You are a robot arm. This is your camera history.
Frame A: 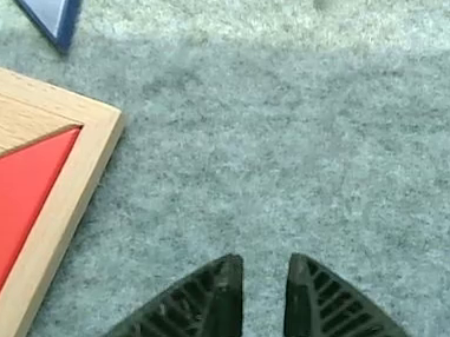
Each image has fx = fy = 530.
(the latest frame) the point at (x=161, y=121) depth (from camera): 7.5 inches
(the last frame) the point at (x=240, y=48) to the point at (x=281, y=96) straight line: 1.0 inches
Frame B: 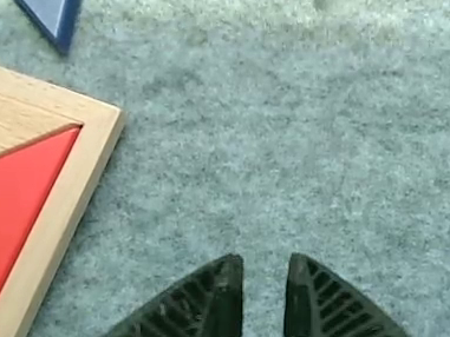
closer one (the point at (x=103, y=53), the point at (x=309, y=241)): the point at (x=309, y=241)
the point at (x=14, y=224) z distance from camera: 6.8 inches
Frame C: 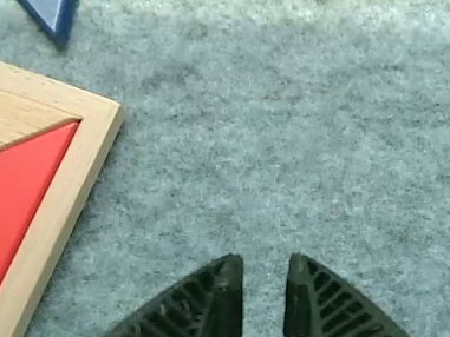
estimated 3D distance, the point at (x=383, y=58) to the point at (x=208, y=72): 2.5 inches
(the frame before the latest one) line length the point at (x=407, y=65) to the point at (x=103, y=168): 4.5 inches
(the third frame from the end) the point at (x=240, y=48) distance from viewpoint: 7.8 inches
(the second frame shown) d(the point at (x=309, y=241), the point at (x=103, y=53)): 4.0 inches
